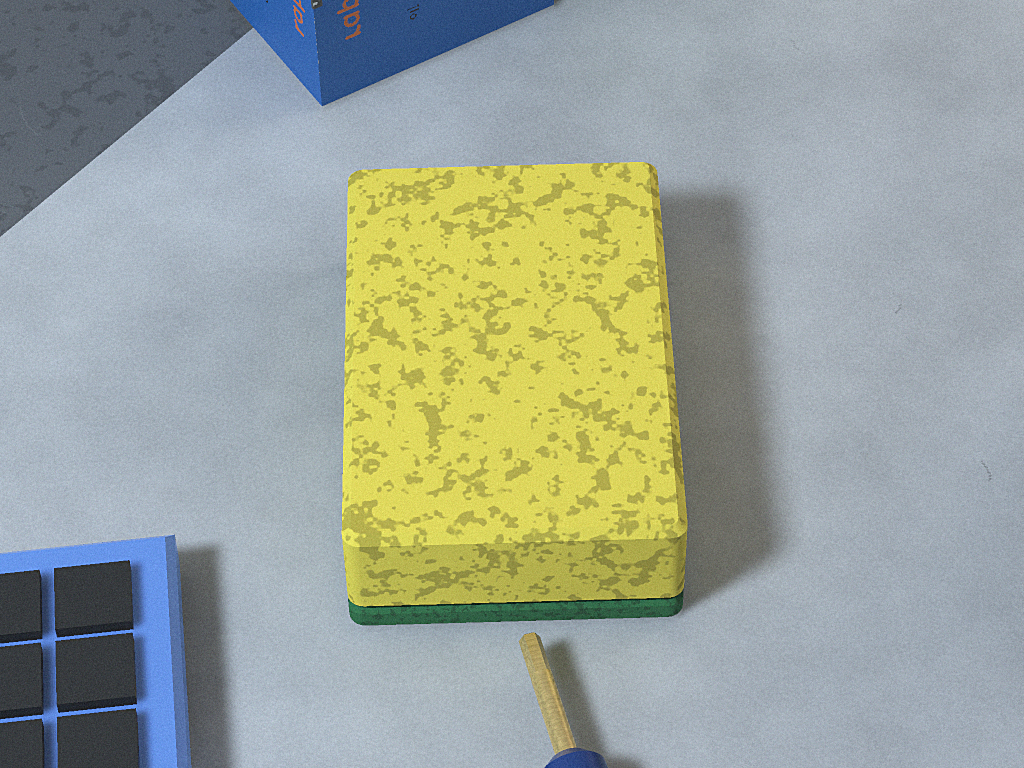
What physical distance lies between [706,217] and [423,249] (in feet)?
0.274

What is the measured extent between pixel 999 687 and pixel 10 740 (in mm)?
206

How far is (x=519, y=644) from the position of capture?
0.591m

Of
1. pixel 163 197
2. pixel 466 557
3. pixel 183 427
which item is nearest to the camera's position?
pixel 466 557

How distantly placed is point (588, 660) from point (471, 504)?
0.043 metres

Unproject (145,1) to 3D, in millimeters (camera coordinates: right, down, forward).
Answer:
(-97, -101, 729)

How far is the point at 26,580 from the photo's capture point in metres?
0.582

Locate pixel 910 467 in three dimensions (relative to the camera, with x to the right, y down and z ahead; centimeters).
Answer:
(9.0, 1.9, 62.1)

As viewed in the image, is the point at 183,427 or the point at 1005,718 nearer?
the point at 1005,718

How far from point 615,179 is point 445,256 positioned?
0.150 feet

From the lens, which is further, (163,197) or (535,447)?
(163,197)

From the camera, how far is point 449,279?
619 mm

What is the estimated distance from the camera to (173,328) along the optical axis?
0.652m

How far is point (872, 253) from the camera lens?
2.181 feet

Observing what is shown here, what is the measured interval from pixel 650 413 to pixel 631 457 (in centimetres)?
1.3

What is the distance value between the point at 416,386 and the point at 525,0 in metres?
0.157

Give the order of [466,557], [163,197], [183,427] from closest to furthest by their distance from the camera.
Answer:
[466,557] → [183,427] → [163,197]

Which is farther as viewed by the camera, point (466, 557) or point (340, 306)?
point (340, 306)

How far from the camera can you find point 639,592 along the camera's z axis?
587 millimetres

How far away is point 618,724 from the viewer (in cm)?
57.7

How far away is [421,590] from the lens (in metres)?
0.584

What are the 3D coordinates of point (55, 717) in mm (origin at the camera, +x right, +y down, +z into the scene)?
(-93, 68, 563)

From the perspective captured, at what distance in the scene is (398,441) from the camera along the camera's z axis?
58.8 centimetres
